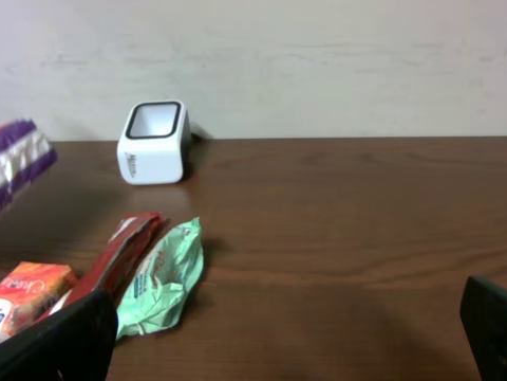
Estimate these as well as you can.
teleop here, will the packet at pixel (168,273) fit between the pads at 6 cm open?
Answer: Yes
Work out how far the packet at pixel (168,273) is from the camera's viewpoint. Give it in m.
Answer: Around 0.288 m
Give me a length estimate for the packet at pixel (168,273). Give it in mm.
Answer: Around 107 mm
